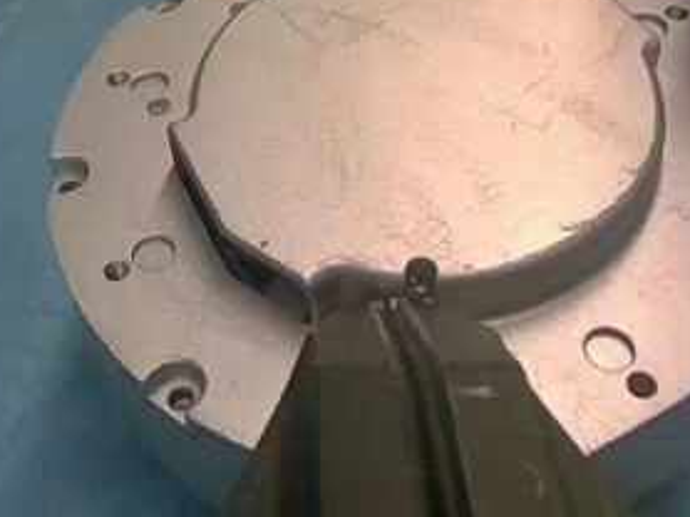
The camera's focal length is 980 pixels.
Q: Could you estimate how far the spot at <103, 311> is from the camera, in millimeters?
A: The spot at <103, 311> sits about 113 mm away.
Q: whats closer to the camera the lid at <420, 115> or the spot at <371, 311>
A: The spot at <371, 311> sits closer.
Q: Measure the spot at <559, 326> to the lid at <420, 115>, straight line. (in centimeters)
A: I'd say 3.1 cm.
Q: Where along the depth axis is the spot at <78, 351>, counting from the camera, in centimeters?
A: 15.0 cm.
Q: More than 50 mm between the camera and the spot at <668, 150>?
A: Yes.
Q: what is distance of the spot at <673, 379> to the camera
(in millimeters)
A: The depth is 107 mm.
